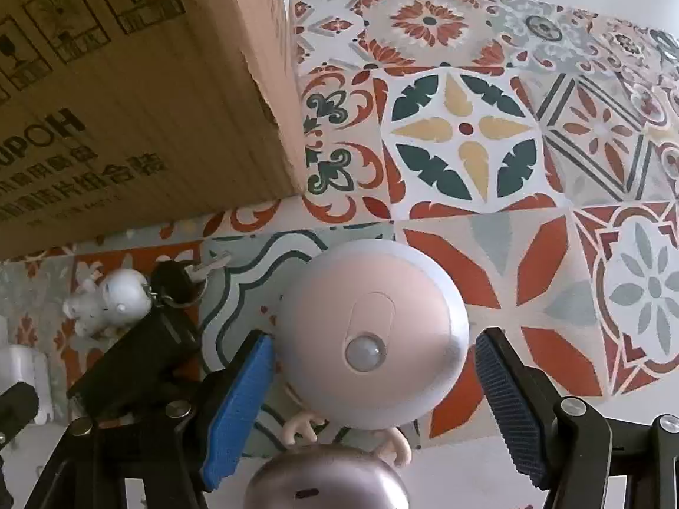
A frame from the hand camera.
Q1. If a laser pointer's dot moved from the round pink sensor light to the white figurine keychain on a screen displaying this picture, would it travel left or right?
A1. left

Q2. To centre the black flashlight in the photo, should the camera be panned right or left?
A2. left

Q3. Hooking the white figurine keychain and towing it leftward across the picture would take it which way, toward the centre or away from the centre?
A3. away from the centre

Q4. Should I advise someone starting from the black flashlight to search to the left in the image for the round pink sensor light?
A4. no

